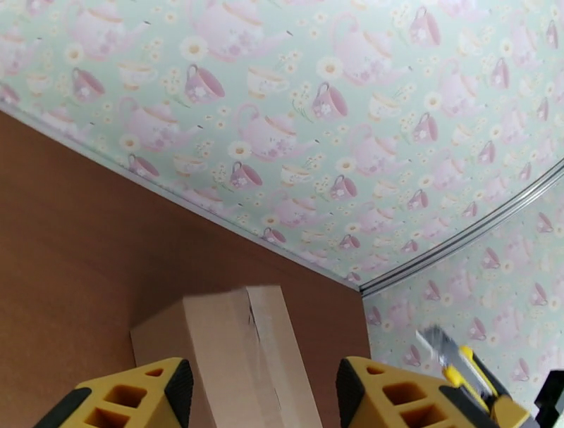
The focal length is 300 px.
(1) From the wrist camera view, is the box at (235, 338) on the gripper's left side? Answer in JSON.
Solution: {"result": true}
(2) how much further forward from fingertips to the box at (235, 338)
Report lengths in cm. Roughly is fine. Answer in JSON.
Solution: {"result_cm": 12}
